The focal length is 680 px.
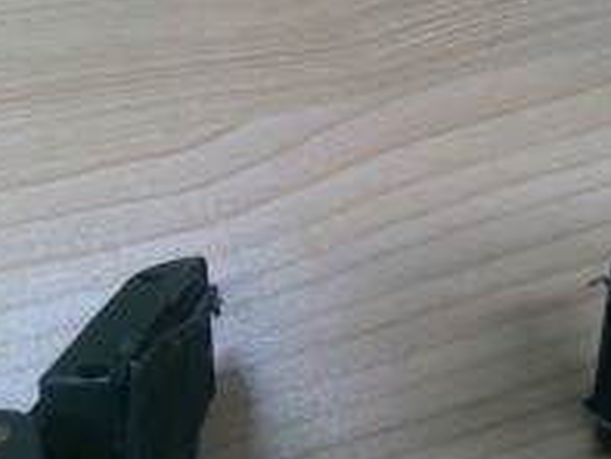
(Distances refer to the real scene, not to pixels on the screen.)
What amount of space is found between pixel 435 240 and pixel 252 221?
3.4 centimetres

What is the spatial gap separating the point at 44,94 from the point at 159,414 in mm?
94

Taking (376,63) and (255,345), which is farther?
(376,63)

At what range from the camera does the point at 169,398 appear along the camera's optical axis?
77 millimetres

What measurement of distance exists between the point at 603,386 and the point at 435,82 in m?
0.072

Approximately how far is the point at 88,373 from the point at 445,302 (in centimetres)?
6.6

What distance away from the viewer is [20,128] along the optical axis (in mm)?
140

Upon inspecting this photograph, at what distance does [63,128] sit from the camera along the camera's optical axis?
0.459 ft

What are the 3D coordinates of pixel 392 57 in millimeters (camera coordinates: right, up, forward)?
(19, 37, 148)

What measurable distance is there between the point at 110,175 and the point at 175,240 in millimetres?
21

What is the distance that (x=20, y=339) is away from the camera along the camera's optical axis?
4.52 inches

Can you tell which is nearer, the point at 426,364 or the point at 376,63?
the point at 426,364

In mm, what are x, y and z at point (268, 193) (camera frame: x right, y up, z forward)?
(-7, 7, 129)

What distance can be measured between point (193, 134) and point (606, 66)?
0.089 metres

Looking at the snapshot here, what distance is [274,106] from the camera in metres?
0.141

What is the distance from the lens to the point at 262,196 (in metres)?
0.129

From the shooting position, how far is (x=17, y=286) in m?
0.120

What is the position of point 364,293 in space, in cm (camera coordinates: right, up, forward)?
(1.0, -1.1, 11.7)

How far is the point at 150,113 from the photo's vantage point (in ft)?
0.464

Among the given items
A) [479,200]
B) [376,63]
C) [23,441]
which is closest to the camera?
[23,441]

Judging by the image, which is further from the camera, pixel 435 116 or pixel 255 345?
pixel 435 116

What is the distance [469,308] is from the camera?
0.115 meters

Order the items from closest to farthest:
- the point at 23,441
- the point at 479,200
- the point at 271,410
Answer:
the point at 23,441 < the point at 271,410 < the point at 479,200
